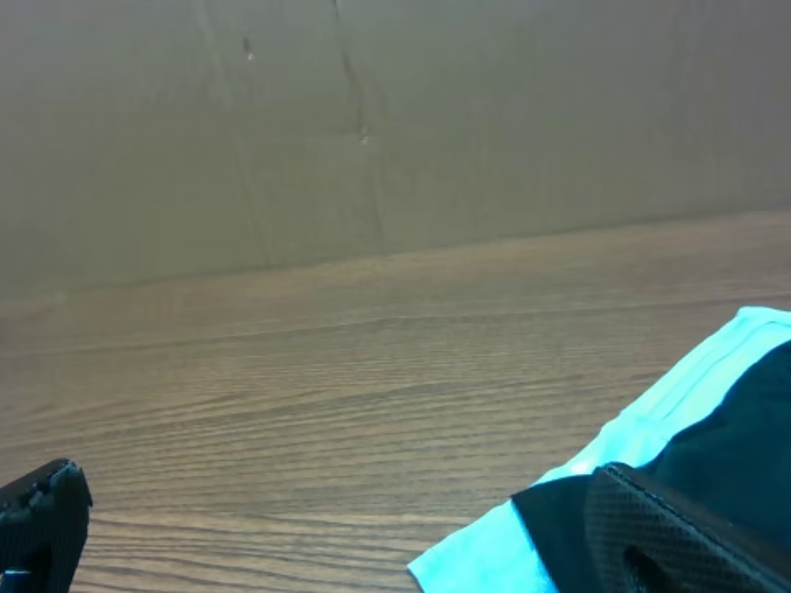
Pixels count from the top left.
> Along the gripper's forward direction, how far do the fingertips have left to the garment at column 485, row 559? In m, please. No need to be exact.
0.12 m
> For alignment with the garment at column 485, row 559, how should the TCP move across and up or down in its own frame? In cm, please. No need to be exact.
7 cm right, 16 cm down
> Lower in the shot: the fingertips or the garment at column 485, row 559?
the garment at column 485, row 559
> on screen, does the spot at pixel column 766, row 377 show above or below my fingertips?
above
